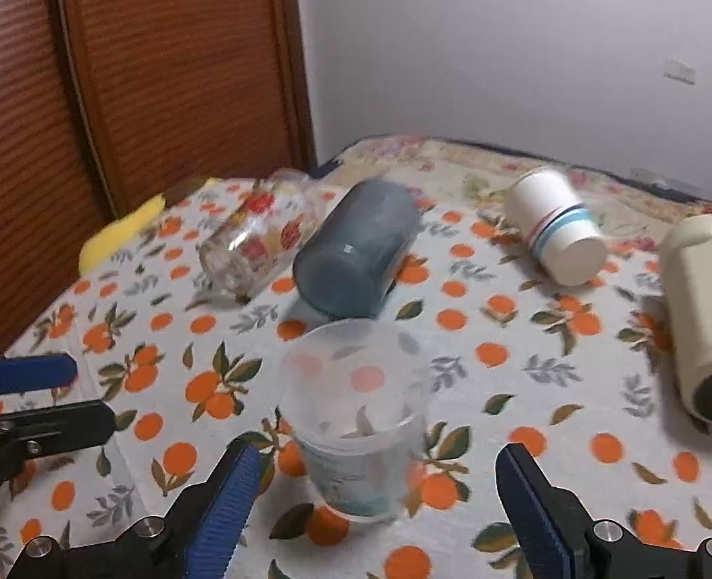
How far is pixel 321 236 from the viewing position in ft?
0.89

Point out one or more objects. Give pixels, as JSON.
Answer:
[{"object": "clear plastic cup", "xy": [356, 419]}]

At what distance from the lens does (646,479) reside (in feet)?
0.55

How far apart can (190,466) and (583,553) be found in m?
0.20

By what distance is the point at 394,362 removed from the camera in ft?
0.49

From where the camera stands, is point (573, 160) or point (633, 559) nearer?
point (633, 559)

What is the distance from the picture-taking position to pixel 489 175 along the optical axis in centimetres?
115.3

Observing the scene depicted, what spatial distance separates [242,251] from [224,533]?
0.788ft

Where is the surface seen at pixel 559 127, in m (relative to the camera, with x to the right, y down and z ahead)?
(0.999, -0.844, 1.784)

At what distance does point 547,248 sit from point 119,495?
13.19 inches

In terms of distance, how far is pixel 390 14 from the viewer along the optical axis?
1796 mm

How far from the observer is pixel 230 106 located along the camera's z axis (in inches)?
40.29

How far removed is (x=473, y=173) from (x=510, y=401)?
1061 millimetres

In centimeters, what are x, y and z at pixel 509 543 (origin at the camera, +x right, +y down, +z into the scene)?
(7.1, 11.6, 15.5)

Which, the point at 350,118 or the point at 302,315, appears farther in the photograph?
the point at 350,118

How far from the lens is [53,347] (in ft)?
0.97

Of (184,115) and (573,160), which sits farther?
(573,160)

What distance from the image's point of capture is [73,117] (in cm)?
64.2
